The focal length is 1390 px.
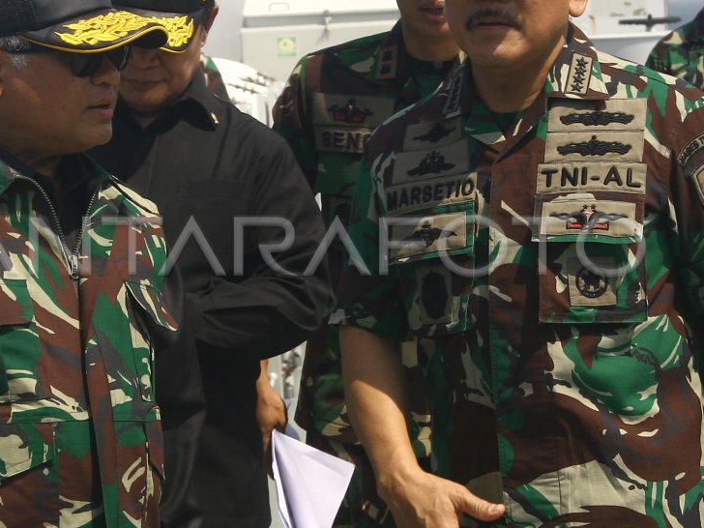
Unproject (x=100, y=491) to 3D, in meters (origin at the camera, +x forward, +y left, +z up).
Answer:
(2.24, 0.41, -0.37)

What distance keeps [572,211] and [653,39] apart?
6002mm

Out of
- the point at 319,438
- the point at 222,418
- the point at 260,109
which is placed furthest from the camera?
the point at 260,109

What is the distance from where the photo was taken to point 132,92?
121 inches

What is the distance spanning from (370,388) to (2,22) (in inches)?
38.4

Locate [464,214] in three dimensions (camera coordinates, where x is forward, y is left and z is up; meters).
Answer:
(2.56, -0.21, 0.09)

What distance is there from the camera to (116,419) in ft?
7.36

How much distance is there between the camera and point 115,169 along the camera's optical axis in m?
3.04

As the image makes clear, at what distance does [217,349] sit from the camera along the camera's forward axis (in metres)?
2.87

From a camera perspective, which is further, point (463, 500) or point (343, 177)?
point (343, 177)

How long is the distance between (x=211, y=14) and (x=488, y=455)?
1.31 metres

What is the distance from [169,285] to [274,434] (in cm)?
71

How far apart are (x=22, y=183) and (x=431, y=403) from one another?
90 cm

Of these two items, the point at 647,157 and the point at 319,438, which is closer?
the point at 647,157

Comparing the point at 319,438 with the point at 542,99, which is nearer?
the point at 542,99

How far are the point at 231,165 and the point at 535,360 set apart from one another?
0.93m

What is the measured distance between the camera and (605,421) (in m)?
2.42

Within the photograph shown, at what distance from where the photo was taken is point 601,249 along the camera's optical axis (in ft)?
8.03

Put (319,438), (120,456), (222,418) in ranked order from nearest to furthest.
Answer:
(120,456)
(222,418)
(319,438)

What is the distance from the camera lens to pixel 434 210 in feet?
8.54

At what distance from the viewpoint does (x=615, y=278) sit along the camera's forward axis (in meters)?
2.44

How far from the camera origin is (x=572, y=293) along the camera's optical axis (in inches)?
96.1

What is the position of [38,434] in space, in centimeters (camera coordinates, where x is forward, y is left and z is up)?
(216, 49, -27)
